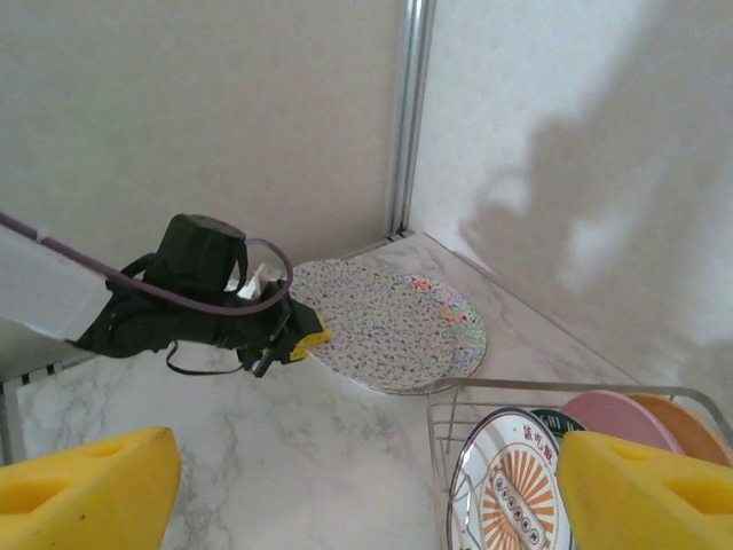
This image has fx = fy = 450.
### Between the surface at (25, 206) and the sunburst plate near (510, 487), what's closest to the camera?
The sunburst plate near (510, 487).

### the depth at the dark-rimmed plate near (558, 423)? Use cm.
39.5 centimeters.

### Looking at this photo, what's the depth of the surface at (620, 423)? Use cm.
37.2 centimeters.

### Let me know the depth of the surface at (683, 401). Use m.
0.562 meters.

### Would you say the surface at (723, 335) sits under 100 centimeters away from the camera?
Yes.

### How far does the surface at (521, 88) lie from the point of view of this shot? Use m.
0.621 meters.

